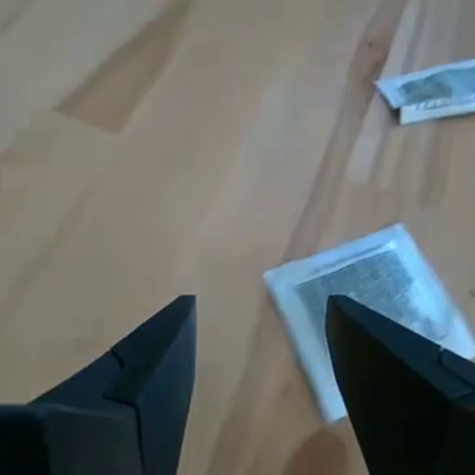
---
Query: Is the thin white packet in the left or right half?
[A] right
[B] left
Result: [A] right
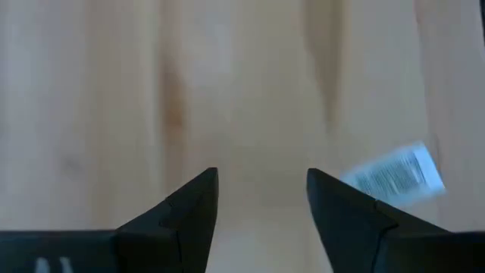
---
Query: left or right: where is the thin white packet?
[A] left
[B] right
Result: [B] right
